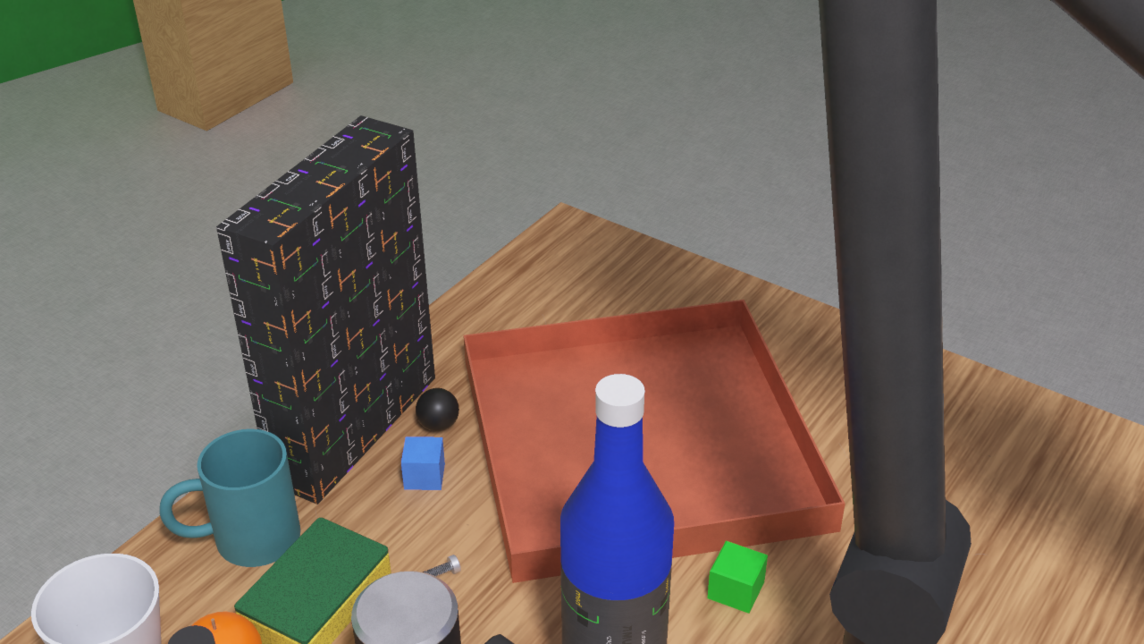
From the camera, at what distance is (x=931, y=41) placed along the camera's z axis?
634 mm

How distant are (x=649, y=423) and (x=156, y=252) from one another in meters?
2.014

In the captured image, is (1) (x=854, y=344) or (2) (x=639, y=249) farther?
(2) (x=639, y=249)

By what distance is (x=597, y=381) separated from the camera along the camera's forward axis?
128.6cm

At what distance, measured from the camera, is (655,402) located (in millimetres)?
1263

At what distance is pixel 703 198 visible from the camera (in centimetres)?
313.9

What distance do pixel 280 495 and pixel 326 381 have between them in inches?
3.99

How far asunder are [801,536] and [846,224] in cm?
49.8

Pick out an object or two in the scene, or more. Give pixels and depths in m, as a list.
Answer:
- bottle (617,533): 0.861 m
- block (423,463): 1.158 m

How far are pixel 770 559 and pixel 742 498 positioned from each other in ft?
0.226

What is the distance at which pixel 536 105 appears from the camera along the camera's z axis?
348.8 cm

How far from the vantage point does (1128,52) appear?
0.590m

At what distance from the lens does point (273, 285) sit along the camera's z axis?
102.1 centimetres

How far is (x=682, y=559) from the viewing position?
43.85 inches

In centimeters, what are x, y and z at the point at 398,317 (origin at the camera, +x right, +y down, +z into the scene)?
(-15.4, -0.4, 119.4)

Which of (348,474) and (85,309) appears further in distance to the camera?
(85,309)

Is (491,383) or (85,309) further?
(85,309)

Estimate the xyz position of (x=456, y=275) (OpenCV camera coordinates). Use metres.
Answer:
(-0.250, -0.101, 2.905)
